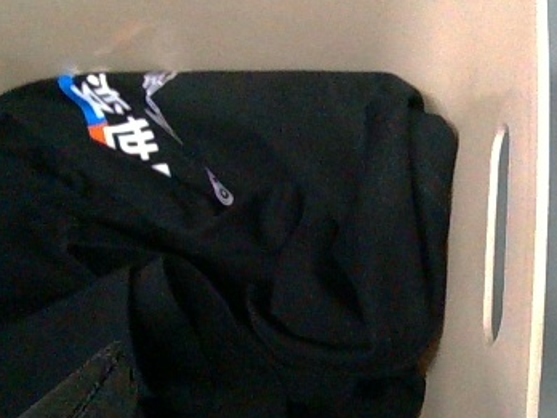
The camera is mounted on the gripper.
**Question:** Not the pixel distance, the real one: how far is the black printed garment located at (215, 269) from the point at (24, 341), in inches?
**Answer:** 4.0

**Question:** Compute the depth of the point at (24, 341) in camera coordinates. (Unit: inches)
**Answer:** 12.9

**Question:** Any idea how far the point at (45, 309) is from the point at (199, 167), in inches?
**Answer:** 4.6

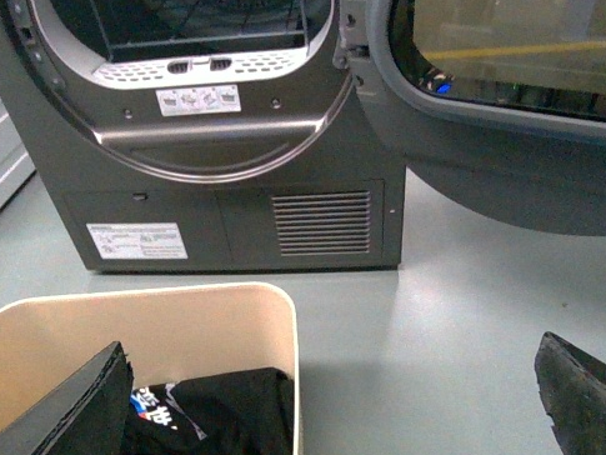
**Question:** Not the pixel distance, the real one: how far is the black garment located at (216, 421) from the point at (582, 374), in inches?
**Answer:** 23.2

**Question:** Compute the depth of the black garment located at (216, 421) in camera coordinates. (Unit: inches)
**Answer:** 24.0

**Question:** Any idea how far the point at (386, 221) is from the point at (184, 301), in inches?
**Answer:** 14.3

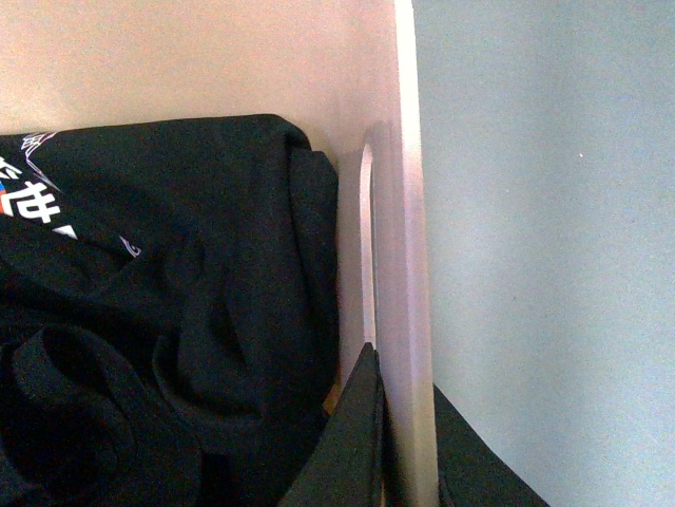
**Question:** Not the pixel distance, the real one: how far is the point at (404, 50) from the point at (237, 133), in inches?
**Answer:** 5.8

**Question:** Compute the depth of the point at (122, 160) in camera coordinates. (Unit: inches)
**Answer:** 8.2

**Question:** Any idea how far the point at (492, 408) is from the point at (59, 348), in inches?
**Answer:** 12.0

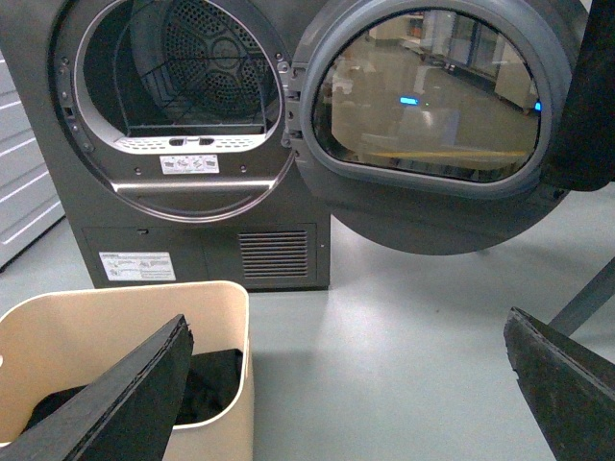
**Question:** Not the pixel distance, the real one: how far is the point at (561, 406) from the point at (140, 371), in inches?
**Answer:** 3.4

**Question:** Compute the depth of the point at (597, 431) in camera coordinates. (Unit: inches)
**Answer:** 2.8

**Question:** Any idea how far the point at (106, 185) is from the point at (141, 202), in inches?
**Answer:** 3.1

